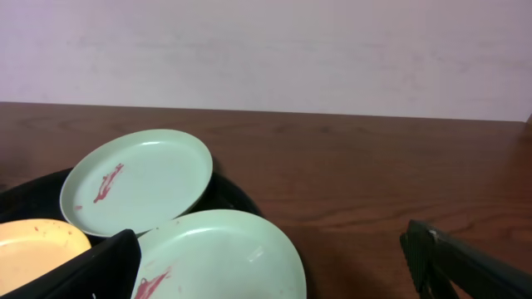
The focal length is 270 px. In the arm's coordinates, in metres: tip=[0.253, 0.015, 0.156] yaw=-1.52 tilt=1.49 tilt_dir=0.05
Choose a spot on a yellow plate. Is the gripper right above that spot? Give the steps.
Yellow plate: at (33, 244)
Where the gripper would land: below the picture
Error right in the picture ≈ -0.241 m
Error up in the picture ≈ 0.128 m
Picture right, in the arm's axes = (cos(yaw), sin(yaw)) = (cos(-1.52), sin(-1.52)) = (0.051, -0.999)
Picture up, in the arm's axes = (-sin(yaw), cos(yaw)) = (0.999, 0.051)
Move = error right × picture right + error up × picture up = -0.241 × (0.051, -0.999) + 0.128 × (0.999, 0.051) = (0.116, 0.247) m
Goal = tip + move = (0.253, 0.015) + (0.116, 0.247) = (0.369, 0.262) m
Distance to move = √(0.116² + 0.247²) = 0.273 m
Lined up (within 0.02 m)? 0.273 ≥ 0.02, so no
